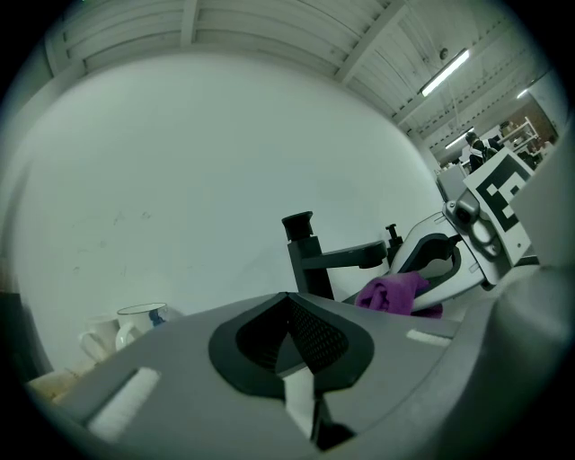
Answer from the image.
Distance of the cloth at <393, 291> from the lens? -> ~101 millimeters
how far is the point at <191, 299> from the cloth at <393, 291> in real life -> ~271 millimeters
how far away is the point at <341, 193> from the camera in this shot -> ~377 millimeters
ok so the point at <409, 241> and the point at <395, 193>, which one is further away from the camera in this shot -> the point at <395, 193>
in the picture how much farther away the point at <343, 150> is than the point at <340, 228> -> ~130 millimeters
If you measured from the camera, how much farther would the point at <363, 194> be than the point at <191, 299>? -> ~246 millimeters
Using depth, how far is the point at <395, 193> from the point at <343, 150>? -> ~350 millimeters
